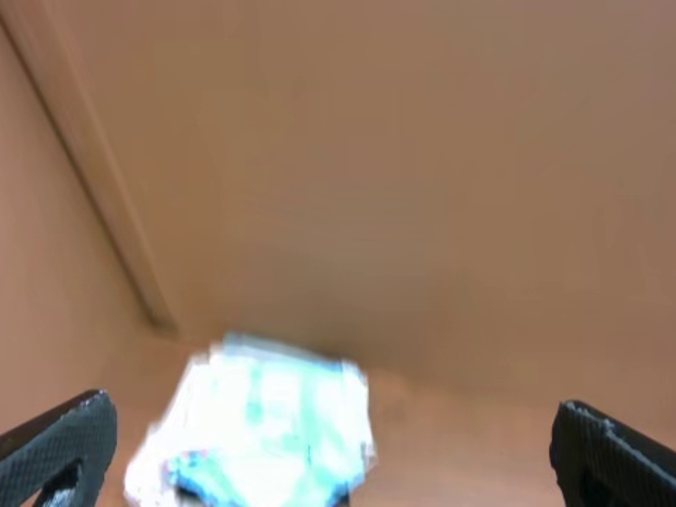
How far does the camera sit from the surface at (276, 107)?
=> 17.8 inches
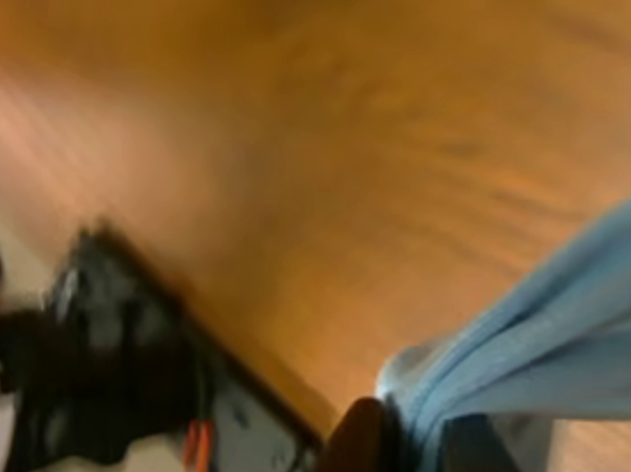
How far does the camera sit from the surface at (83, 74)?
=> 24.6 inches
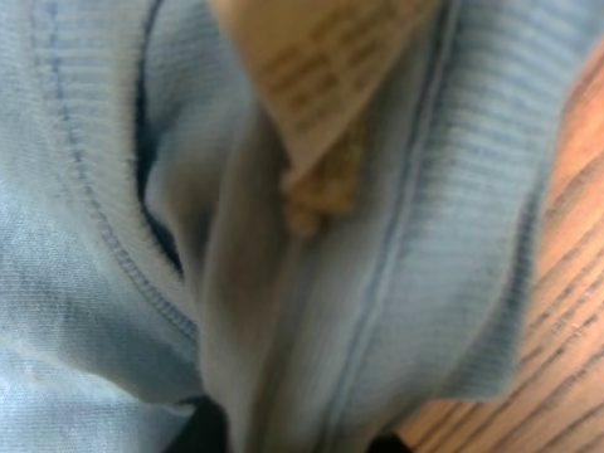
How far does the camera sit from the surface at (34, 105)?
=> 3.5 inches
